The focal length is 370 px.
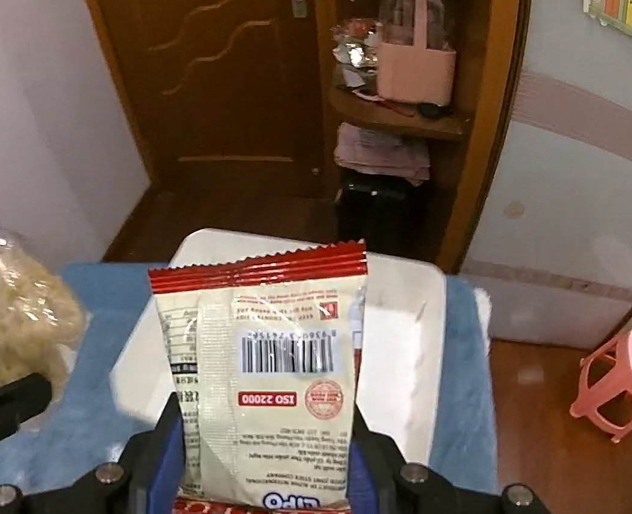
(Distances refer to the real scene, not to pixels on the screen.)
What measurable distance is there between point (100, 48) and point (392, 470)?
163.0cm

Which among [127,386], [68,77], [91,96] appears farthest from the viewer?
[91,96]

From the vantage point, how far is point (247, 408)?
94mm

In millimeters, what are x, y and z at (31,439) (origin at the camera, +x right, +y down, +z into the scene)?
(-361, 228, 327)

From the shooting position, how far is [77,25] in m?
0.968

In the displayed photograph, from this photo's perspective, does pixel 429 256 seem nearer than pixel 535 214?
No

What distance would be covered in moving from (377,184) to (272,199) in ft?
2.292

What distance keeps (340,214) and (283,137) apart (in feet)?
1.557

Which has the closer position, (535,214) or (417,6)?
(417,6)

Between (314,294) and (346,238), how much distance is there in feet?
3.817

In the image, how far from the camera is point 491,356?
3.777 ft

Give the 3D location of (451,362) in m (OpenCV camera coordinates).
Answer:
(0.167, 0.122, 0.415)

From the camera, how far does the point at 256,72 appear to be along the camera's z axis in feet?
4.100

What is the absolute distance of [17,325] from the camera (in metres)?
0.105

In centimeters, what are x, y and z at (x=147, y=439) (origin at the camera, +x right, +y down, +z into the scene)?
(-4.2, 4.7, 7.9)

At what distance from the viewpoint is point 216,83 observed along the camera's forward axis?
1.294 m

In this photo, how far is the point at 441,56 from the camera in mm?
701

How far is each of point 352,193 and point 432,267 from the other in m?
0.744

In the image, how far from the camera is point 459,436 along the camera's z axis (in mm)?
354

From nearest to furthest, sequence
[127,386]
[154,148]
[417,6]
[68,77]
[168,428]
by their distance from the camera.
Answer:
[168,428] < [127,386] < [417,6] < [68,77] < [154,148]

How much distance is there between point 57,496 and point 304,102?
143.0 cm

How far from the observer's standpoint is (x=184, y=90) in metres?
1.316

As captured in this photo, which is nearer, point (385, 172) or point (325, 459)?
point (325, 459)
